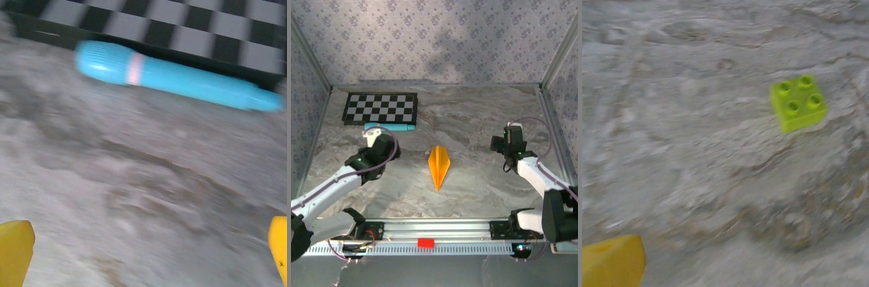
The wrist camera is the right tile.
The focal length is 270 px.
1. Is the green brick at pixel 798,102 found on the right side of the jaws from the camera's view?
Yes.
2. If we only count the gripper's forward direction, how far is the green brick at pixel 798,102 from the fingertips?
It's 108 mm.
